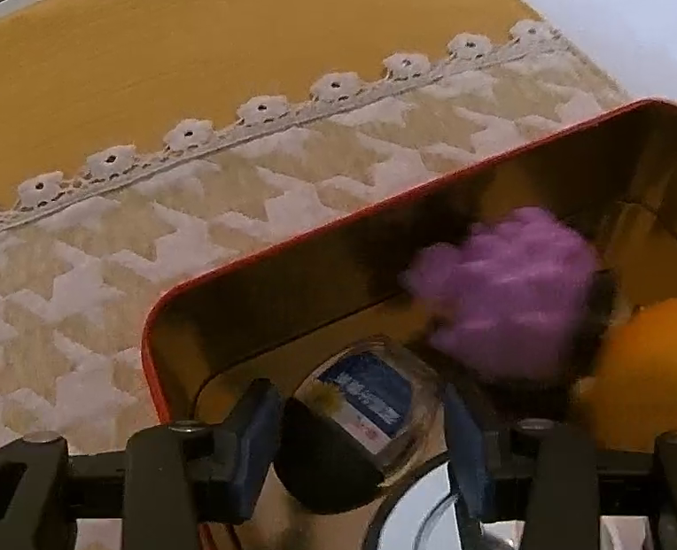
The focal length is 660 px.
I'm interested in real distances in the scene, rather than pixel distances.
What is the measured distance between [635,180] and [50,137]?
0.252 meters

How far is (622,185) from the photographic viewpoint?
0.218 metres

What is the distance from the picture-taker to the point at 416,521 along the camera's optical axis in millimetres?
153

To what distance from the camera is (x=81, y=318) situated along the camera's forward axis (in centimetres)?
23.3

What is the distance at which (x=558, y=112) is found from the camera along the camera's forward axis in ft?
0.894

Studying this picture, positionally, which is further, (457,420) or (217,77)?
(217,77)

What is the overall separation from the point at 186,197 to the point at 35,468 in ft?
0.599

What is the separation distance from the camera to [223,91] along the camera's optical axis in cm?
29.3

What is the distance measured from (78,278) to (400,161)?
5.34 inches

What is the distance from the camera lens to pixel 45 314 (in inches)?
9.26

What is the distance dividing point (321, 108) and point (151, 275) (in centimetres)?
10.3

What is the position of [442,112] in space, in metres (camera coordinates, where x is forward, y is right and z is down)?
(0.276, 0.044, -0.069)

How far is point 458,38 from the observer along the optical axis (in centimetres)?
30.3

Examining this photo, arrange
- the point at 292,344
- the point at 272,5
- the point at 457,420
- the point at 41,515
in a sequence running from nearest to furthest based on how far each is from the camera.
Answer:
the point at 41,515
the point at 457,420
the point at 292,344
the point at 272,5

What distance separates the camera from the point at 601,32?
0.307 m

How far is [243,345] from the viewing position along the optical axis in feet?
0.646

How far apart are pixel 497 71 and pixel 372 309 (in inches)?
5.58

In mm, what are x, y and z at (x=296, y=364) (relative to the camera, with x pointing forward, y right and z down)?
(208, -13, 28)

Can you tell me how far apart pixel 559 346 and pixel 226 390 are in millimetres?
100

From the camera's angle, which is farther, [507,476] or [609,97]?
[609,97]

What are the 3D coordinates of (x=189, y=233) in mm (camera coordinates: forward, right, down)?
(251, -57, -16)

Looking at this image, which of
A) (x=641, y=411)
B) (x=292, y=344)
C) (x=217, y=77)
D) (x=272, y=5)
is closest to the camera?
(x=641, y=411)

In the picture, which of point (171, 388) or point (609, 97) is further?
point (609, 97)
